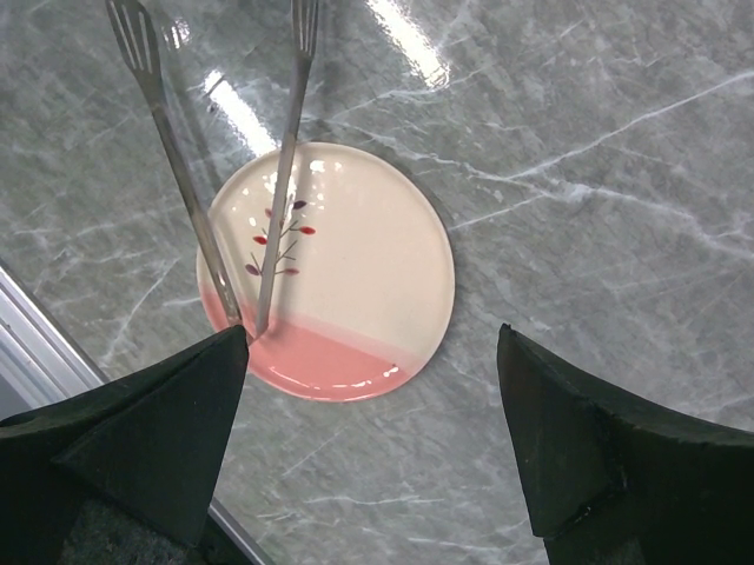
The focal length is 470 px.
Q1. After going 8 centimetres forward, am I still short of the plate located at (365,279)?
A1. yes

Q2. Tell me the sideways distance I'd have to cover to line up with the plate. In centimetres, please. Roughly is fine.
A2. The sideways correction needed to align the end effector with the plate is 1 centimetre left.

